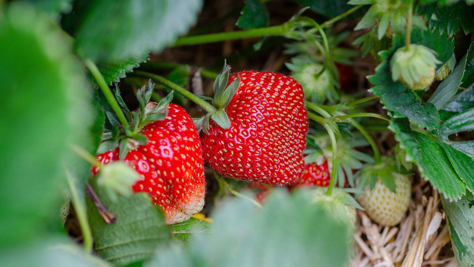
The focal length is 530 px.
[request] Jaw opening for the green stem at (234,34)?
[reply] Approximately 3 mm.
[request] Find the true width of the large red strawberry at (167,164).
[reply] Approximately 41 mm.
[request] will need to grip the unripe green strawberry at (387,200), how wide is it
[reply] Approximately 24 mm.
